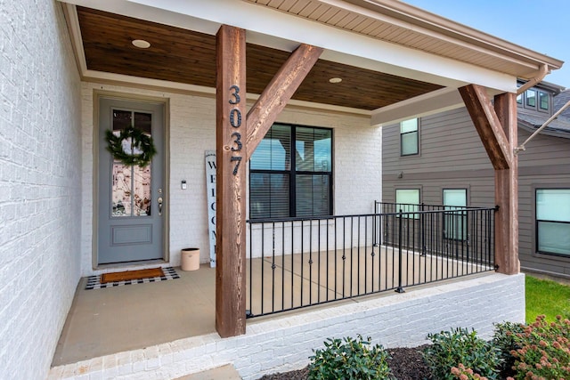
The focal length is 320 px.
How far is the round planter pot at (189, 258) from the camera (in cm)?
426.6
